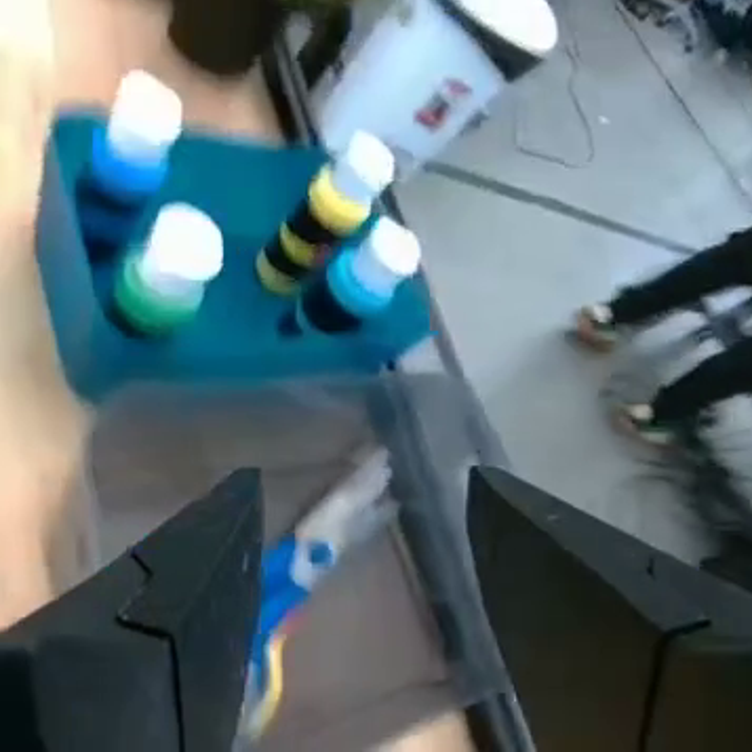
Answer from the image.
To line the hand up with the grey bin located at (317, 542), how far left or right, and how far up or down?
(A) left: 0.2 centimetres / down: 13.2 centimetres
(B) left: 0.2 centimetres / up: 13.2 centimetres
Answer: (A)
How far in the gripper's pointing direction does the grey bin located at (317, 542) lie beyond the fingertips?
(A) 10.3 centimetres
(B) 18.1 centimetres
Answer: (B)
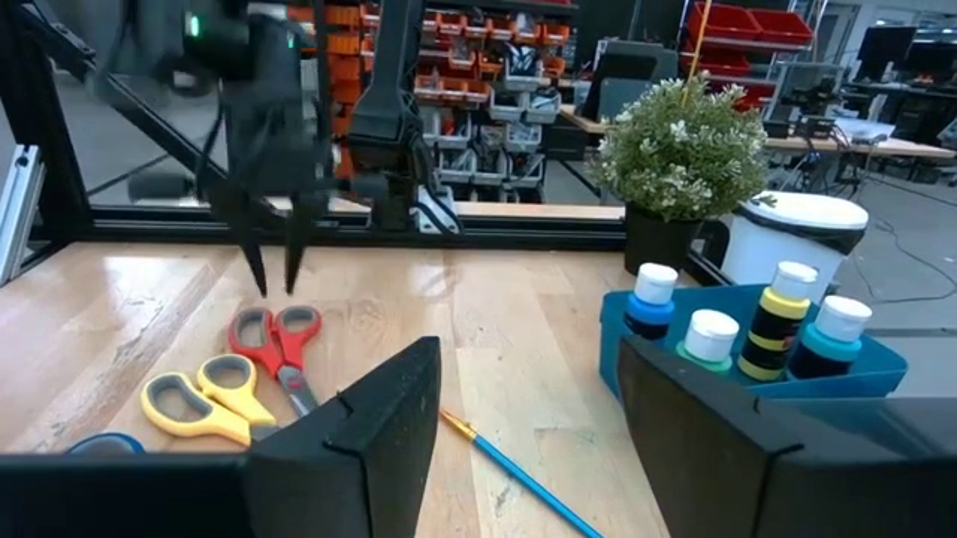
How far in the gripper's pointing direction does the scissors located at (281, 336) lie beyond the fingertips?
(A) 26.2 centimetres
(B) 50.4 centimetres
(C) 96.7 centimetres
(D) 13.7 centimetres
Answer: (A)
